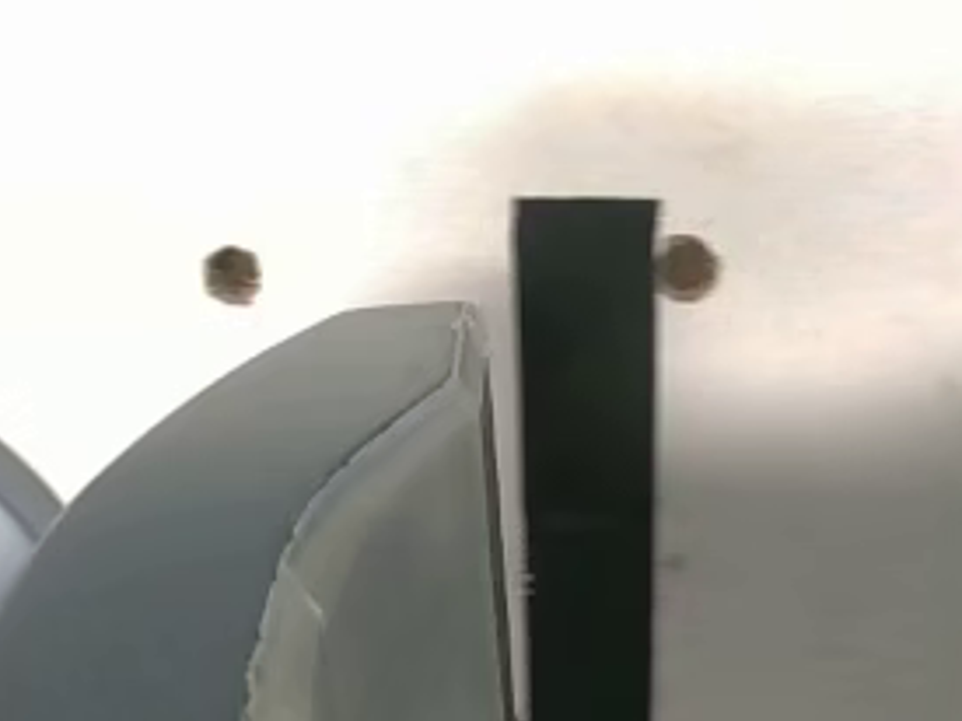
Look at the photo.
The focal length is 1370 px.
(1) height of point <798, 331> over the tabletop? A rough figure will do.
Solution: 0.00 metres
